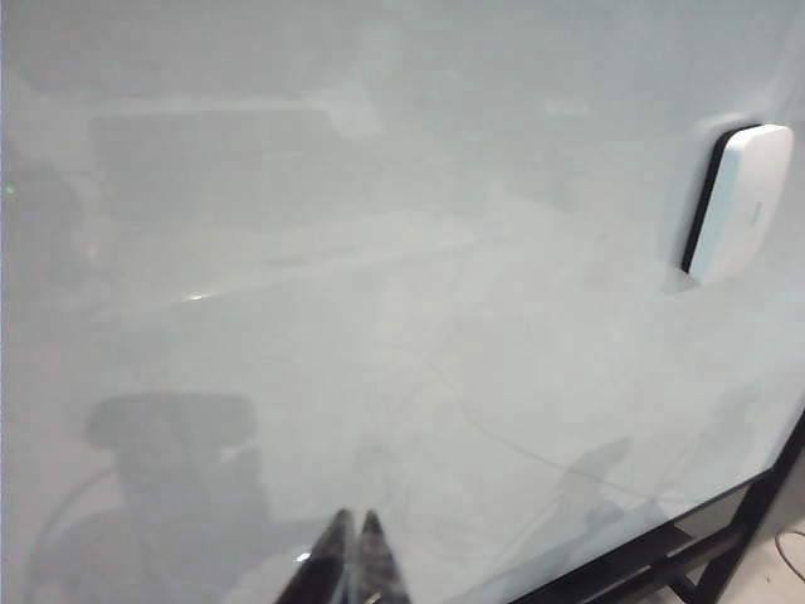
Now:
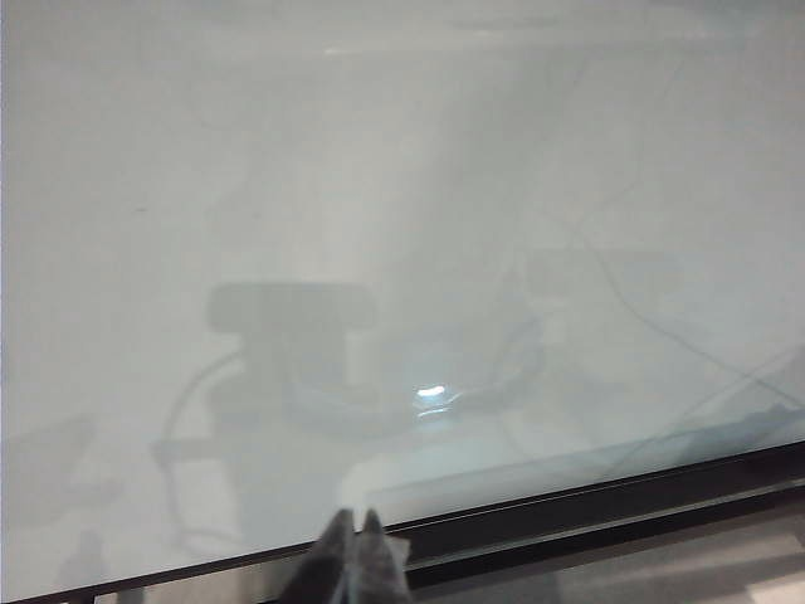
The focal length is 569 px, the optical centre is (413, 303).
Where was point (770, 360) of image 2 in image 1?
[533, 520]
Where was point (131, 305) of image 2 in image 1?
out of view
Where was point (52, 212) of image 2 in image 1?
out of view
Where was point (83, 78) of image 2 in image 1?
out of view
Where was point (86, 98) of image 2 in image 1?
out of view
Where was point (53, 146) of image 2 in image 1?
out of view
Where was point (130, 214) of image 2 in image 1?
out of view
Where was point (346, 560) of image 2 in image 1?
on the gripper
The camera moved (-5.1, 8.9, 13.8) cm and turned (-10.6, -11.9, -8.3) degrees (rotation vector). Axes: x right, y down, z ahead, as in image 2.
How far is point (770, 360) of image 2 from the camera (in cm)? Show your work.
Match in image 1: (533, 520)
Lens distortion: small
Without the rotation = (533, 520) rotated by (10.6, 11.9, 8.3) degrees = (627, 439)
Parallax in x = 627 − 770 = -143 px
Pixels from centre = 627 − 413 = 214 px
Depth = (focal length × move right − pixels from centre × move ahead) / parallax = (569 × (-5.1) − 214 × 13.8) / (-143) = (-2901.9 − 2953.2) / (-143) = -5855.1 / (-143) = 40.9 cm
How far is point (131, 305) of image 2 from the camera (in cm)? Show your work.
Match in image 1: out of view, so can't triangulate
Depth ≈ 34.6 cm
